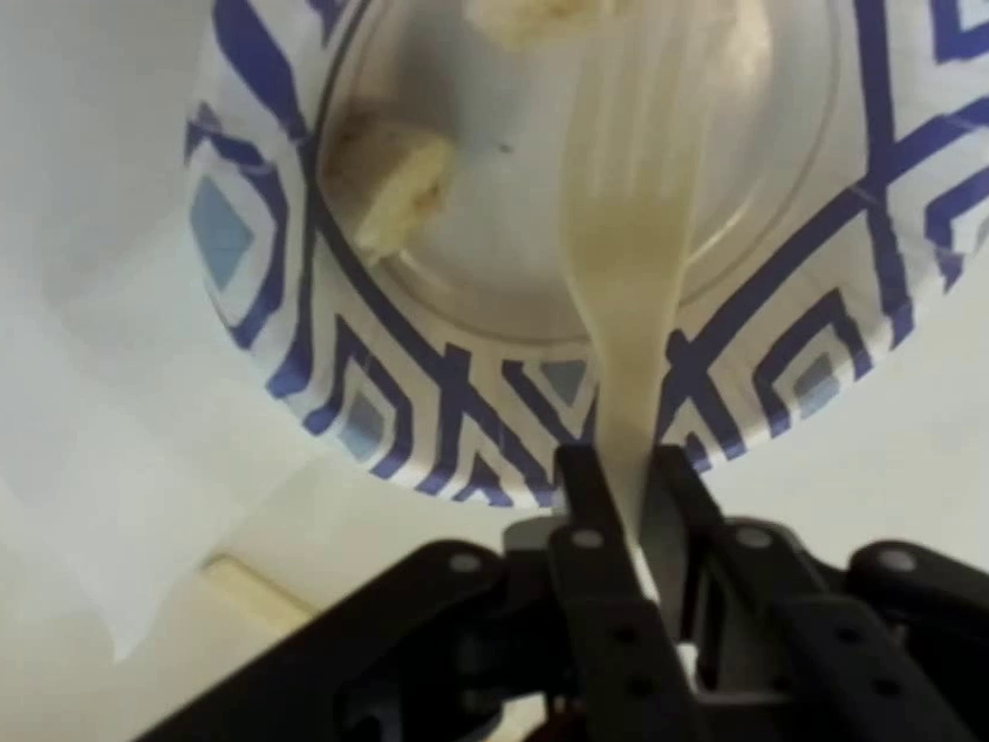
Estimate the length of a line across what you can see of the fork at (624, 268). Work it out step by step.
Physical span: about 2.3 cm
Edge pixels: (565, 262), (684, 276)
Span in pixels = sqrt((684 - 565)^2 + (276 - 262)^2) = 120 px
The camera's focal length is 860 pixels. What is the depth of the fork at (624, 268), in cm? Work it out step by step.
Distance = focal length * physical span / span in pixels = 860 * 2.3 / 120 = 16.5 cm
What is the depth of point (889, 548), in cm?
12.4
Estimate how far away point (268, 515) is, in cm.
22.0
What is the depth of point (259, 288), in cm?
13.3
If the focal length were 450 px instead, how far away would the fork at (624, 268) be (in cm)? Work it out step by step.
Distance = focal length * physical span / span in pixels = 450 * 2.3 / 120 = 8.6 cm
